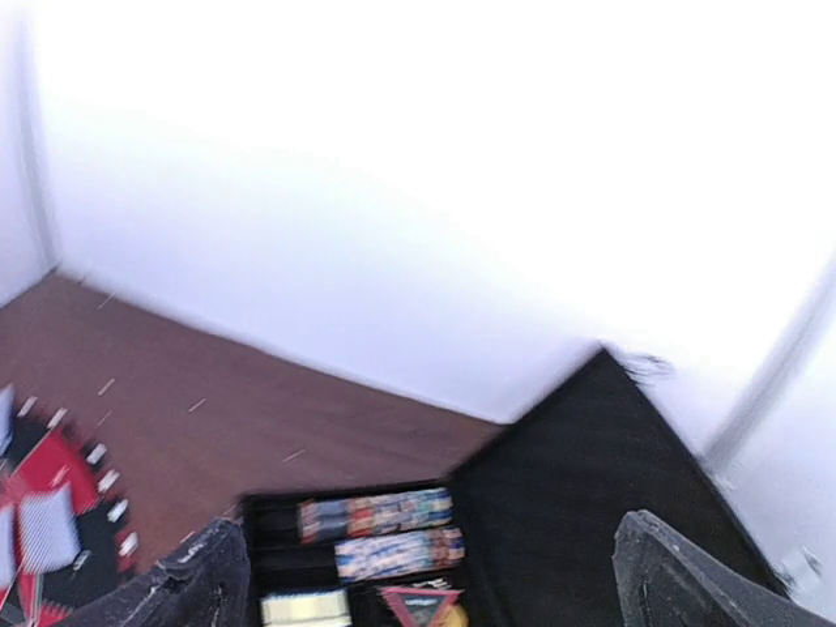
Input: The case at 544,497 sideways from the fingers: how far?
(A) 9.9 centimeters right (B) 9.9 centimeters left
Output: A
Input: Robot, how far forward along the tool axis is the case at 544,497 from your fingertips?
(A) 28.7 centimeters (B) 19.1 centimeters
Output: B
